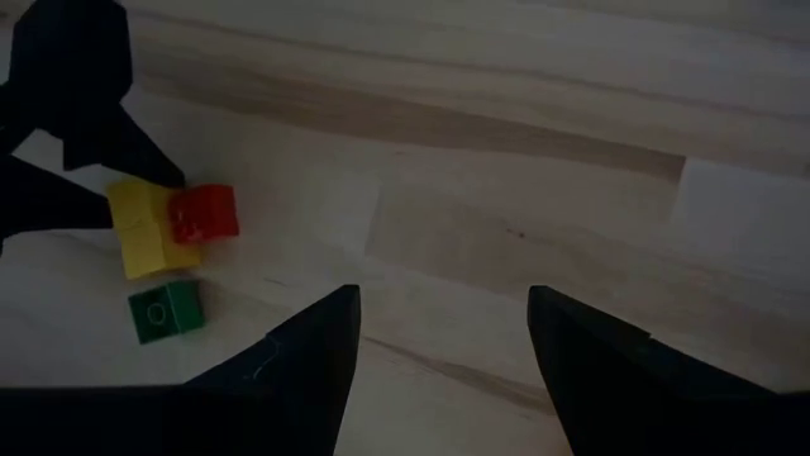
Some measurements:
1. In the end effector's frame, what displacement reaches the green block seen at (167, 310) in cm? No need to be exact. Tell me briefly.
16 cm left, 8 cm down and 12 cm forward.
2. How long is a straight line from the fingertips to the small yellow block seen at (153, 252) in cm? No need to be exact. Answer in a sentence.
Distance is 21 cm.
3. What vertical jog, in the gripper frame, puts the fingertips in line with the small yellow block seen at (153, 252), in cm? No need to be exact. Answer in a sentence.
Move the gripper 4 cm down.
